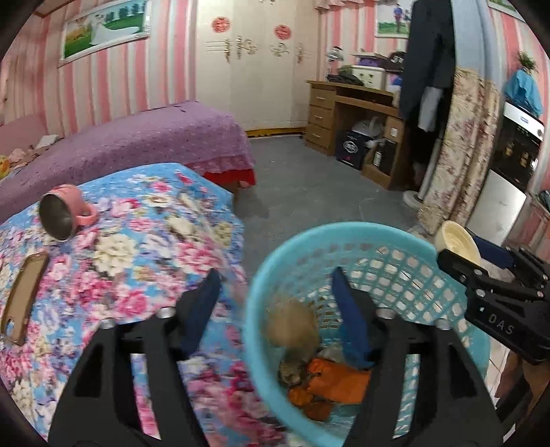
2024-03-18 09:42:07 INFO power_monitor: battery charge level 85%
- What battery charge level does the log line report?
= It reports 85%.
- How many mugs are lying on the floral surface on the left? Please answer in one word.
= One.
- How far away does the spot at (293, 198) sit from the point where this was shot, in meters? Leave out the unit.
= 1.28
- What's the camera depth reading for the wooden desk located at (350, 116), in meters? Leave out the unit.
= 1.77
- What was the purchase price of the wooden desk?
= The photo cannot tell.
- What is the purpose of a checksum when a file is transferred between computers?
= A checksum helps to verify that the file was not altered or corrupted during the transfer.
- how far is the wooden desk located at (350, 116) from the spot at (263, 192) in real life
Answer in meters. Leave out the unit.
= 1.20
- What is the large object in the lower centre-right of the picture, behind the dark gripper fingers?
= It is a light blue basket with holes in its sides.
